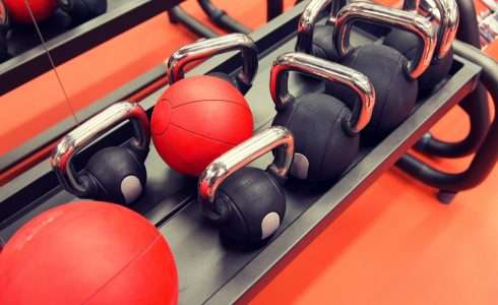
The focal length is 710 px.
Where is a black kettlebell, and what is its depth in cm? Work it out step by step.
Pixel: (321, 115)
Edges: (307, 54), (333, 179)
Size in pixels = sqrt((333 - 307)**2 + (179 - 54)**2) = 128 px
Real size ~ 24.1 cm
Depth = focal length * real size / size in pixels = 710 * 24.1 / 128 = 133.7 cm
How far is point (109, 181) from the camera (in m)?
1.314
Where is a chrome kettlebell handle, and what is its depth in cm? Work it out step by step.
Pixel: (326, 75)
Edges: (273, 65), (374, 102)
Size in pixels = sqrt((374 - 273)**2 + (102 - 65)**2) = 108 px
Real size ~ 19.8 cm
Depth = focal length * real size / size in pixels = 710 * 19.8 / 108 = 130.2 cm
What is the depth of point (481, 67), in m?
1.581
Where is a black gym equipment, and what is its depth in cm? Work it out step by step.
Pixel: (248, 189)
Edges: (226, 243), (275, 126)
Size in pixels = sqrt((275 - 226)**2 + (243 - 126)**2) = 127 px
Real size ~ 22.8 cm
Depth = focal length * real size / size in pixels = 710 * 22.8 / 127 = 127.5 cm
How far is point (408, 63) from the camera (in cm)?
141.6
